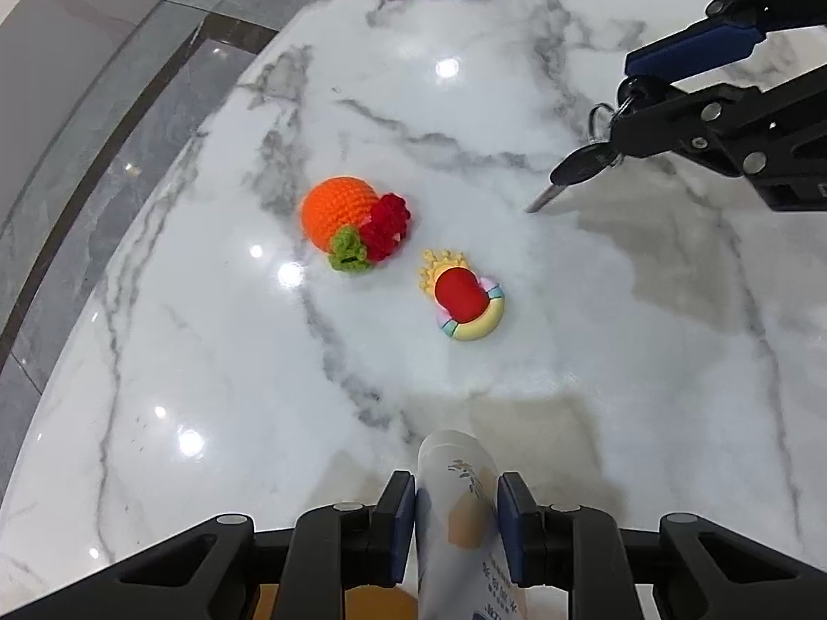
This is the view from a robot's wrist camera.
> I need the width of the orange knitted ball near [339, 201].
Best guess: 40 millimetres.
> Say the depth of the orange knitted ball near [339, 201].
I'd estimate 252 millimetres.
